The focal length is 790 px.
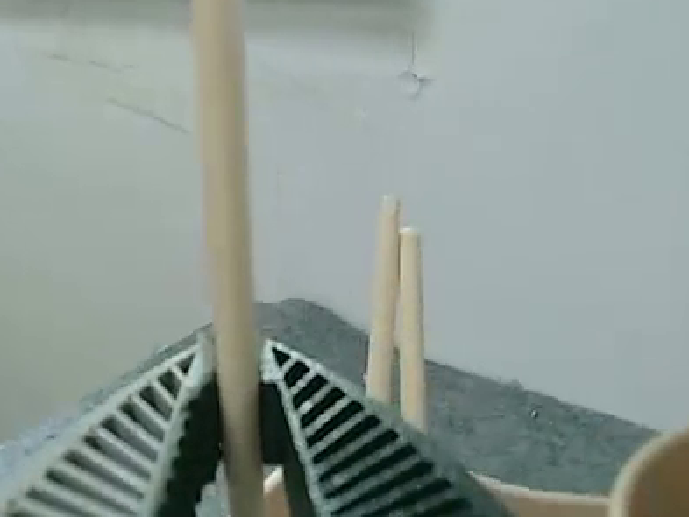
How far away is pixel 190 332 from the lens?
0.642 meters

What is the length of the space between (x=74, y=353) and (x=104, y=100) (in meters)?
0.271

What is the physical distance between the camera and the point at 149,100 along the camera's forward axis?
0.584 m

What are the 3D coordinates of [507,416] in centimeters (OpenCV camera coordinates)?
(9.2, 8.9, 45.7)

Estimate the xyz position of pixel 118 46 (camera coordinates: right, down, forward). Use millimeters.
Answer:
(-172, -161, 587)

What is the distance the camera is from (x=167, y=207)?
1.998ft

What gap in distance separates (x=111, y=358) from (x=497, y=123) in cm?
44.4

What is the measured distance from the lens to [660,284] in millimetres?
421

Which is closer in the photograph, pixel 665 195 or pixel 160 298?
pixel 665 195

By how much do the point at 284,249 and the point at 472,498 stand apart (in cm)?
47.3

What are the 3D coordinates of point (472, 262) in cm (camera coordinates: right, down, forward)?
(7.6, 0.2, 47.6)

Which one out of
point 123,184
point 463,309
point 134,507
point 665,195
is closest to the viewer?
point 134,507

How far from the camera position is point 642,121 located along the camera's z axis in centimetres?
39.9

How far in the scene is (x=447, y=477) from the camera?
0.094m

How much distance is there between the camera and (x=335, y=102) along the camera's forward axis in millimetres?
496

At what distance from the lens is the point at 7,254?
2.562 feet

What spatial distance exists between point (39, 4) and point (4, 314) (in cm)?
34.6

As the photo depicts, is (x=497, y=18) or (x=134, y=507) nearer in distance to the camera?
(x=134, y=507)

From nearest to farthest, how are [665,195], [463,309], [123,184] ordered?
1. [665,195]
2. [463,309]
3. [123,184]

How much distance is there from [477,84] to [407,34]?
0.052 metres

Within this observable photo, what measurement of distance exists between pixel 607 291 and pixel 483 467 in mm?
115

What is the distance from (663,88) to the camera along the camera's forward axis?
1.278ft

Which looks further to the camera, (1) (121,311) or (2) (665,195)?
(1) (121,311)
